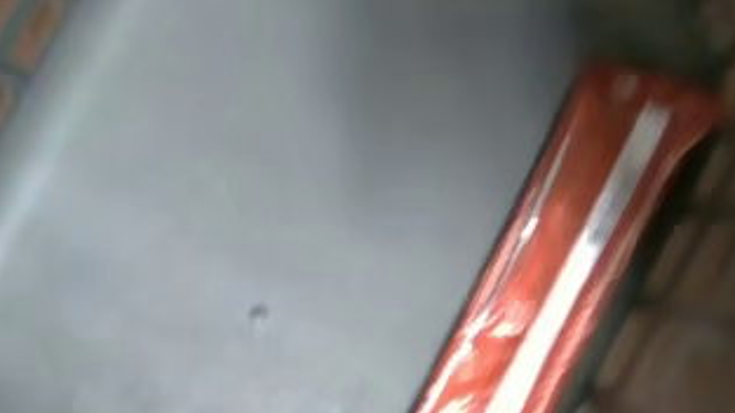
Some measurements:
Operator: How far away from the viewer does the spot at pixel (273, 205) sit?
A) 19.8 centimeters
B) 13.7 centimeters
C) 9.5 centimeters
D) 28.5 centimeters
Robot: D)
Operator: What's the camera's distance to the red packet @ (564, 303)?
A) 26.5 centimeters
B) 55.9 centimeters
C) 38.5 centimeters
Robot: A)
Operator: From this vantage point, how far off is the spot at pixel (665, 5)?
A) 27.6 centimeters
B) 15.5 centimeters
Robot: A)
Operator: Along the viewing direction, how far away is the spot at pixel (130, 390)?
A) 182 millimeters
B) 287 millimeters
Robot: B)
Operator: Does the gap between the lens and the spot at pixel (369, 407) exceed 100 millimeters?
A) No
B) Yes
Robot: B)
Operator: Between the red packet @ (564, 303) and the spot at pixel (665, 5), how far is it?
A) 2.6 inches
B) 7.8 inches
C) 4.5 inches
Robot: C)
